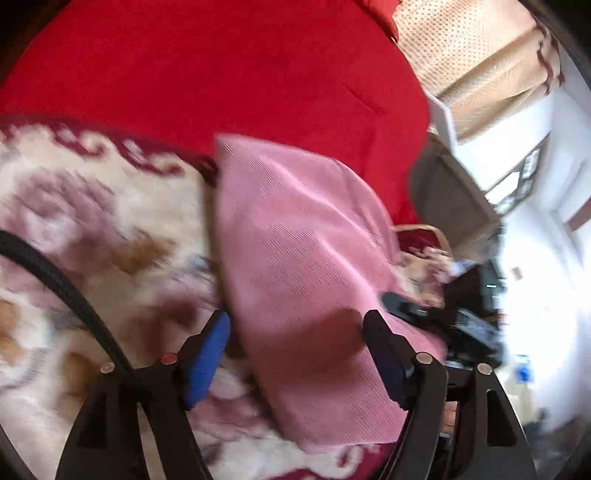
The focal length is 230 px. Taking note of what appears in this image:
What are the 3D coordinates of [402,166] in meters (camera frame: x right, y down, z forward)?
(0.329, -0.266, 0.601)

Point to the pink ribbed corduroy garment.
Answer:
[295,240]

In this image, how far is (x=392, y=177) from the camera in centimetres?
58.6

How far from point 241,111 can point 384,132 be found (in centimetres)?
38.3

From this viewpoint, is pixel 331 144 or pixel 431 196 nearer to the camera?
pixel 331 144

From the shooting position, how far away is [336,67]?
1.131 ft

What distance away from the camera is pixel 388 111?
471mm

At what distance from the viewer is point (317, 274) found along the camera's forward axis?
136 mm

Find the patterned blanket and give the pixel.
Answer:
(92, 229)

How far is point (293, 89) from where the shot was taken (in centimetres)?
32.9

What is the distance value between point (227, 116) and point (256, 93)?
65 mm

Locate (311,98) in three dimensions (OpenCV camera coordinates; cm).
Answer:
(3.2, -29.3, 35.4)

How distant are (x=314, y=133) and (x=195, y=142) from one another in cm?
22.3

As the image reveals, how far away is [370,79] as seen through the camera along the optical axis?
39.8cm

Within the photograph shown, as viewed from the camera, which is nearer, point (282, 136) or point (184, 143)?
point (184, 143)

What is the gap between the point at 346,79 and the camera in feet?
1.215

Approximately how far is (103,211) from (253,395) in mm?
171

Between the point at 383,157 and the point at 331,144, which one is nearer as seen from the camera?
the point at 331,144

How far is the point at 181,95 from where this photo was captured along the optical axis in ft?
0.786

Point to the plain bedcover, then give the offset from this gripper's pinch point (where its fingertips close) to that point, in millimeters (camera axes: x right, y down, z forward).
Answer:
(221,74), offset (-113, -312, 125)
